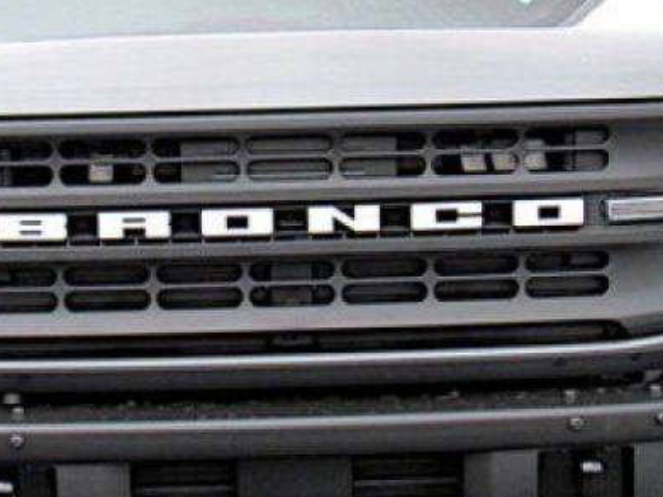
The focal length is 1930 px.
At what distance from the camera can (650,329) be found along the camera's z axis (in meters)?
3.06

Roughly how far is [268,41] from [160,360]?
1.81 feet

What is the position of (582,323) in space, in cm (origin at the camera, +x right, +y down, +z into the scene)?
(39, 12, 305)

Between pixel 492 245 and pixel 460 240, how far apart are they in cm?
5

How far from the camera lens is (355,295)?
119 inches

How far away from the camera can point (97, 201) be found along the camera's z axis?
295cm

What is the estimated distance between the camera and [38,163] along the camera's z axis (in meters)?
2.96

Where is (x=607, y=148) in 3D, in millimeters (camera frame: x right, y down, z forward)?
(432, -157, 3039)

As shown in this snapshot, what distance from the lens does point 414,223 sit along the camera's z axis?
9.84 ft

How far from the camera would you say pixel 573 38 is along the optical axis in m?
3.19

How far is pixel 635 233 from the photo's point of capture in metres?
3.04

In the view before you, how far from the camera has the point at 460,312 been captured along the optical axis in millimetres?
3016

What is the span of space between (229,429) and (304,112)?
0.50 meters

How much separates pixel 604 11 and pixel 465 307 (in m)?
0.70

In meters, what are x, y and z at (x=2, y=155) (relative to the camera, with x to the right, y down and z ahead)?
(-0.51, -0.15, 2.99)

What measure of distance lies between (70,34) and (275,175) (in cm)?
50

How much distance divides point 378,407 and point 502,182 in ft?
1.31

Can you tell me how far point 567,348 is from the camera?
302 centimetres
